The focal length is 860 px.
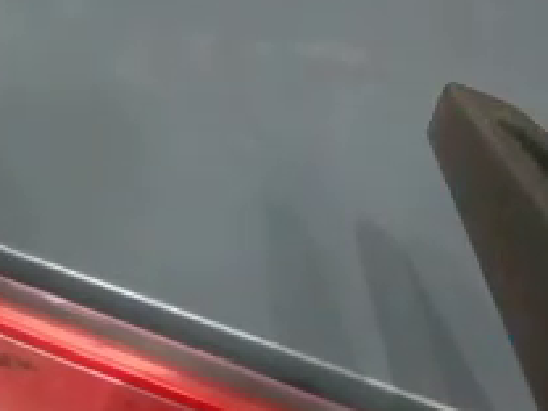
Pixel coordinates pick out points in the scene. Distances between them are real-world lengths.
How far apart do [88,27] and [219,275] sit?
74 mm

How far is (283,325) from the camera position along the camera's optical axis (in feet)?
0.57

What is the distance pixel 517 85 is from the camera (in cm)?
22.7

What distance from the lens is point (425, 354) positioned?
17.9 cm

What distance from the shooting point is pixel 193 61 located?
0.21 meters

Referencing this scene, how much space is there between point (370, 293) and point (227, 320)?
3.0 centimetres

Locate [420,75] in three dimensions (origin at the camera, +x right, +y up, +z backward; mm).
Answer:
(34, 32, -222)

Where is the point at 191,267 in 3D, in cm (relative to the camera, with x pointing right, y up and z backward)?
(-1.7, -1.2, -17.6)

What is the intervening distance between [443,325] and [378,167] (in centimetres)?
3.8

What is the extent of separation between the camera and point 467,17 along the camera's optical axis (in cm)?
23.8

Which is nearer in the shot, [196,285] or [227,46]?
[196,285]

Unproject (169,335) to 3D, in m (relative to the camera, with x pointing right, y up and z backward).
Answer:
(-0.020, -0.025, -0.167)

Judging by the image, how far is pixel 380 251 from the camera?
0.19 metres

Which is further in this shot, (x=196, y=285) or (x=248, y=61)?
(x=248, y=61)

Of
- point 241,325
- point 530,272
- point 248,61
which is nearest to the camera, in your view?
point 530,272

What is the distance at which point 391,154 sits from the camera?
0.674 feet

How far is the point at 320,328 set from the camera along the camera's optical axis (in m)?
0.18

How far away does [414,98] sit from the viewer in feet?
0.71

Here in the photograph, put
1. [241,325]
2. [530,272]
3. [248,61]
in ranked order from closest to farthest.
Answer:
[530,272]
[241,325]
[248,61]

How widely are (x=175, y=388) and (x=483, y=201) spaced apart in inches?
2.71

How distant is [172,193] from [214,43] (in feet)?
0.16

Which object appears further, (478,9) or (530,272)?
(478,9)

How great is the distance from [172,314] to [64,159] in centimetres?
4.3
